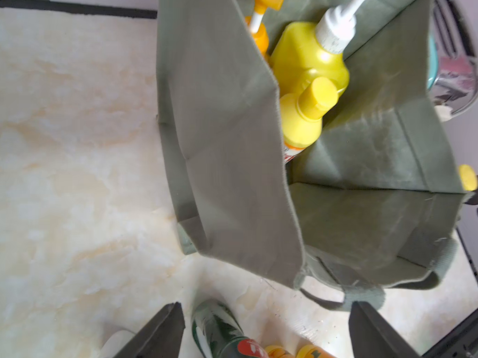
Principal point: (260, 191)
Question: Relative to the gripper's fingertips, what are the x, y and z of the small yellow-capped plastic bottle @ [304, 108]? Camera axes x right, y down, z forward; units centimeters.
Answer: [3.5, -11.4, 11.0]

